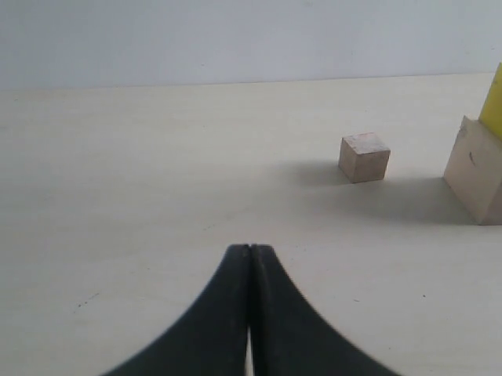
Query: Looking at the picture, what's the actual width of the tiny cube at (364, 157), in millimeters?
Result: 54 mm
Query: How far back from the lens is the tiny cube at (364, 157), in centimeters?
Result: 41.7 cm
